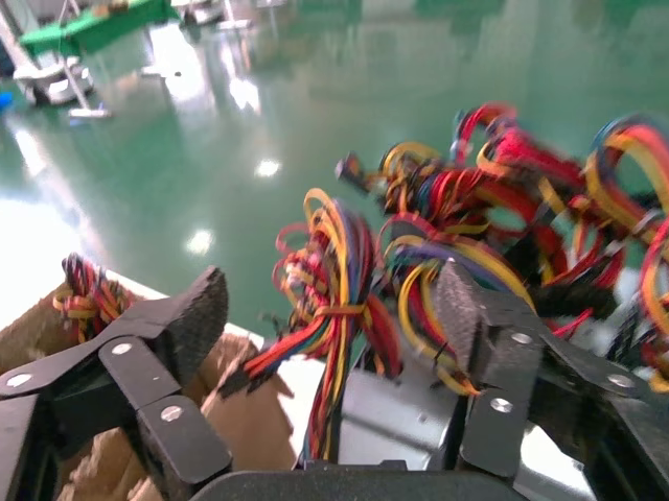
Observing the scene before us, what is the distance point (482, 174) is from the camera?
11.29 inches

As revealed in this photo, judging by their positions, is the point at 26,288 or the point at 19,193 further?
the point at 19,193

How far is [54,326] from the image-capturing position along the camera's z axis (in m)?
0.469

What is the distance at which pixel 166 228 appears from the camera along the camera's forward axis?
2265mm

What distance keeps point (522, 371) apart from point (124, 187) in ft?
9.398

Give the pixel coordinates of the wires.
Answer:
(333, 283)

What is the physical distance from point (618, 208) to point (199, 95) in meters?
3.734

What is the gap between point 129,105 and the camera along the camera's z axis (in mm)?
3614

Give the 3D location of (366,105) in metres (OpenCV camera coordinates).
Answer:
(0.199, -0.937, 2.986)

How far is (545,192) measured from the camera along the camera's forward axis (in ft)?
0.895

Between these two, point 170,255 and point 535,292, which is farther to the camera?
point 170,255

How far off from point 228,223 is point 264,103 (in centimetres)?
138.5

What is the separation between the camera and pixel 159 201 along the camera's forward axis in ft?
8.058

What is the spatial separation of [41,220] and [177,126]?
1149 mm

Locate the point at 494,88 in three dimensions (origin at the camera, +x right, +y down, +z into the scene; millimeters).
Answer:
(987, -1008, 2911)

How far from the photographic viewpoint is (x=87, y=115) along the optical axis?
3.572 m

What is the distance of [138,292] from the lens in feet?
1.498

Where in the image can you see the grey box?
[396,416]

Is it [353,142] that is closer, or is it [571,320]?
[571,320]
